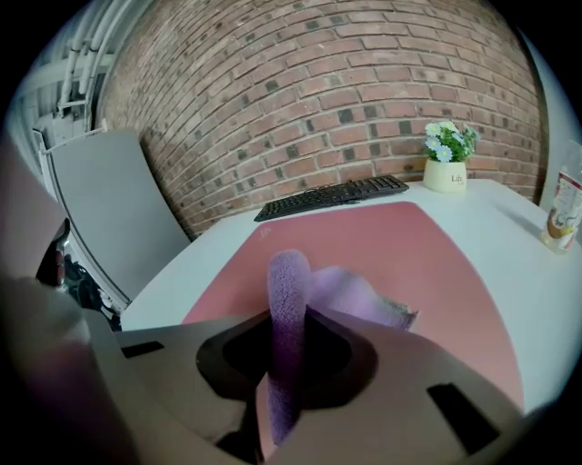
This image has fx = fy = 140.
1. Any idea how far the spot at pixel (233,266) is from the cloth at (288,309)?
21.0 centimeters.
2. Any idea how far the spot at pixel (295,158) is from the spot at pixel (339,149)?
14.9 centimeters.
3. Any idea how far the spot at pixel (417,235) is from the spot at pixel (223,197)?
69.3 centimeters.
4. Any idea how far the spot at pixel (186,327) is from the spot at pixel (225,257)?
27.1 centimeters.
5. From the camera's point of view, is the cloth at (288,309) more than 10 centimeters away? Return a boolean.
False
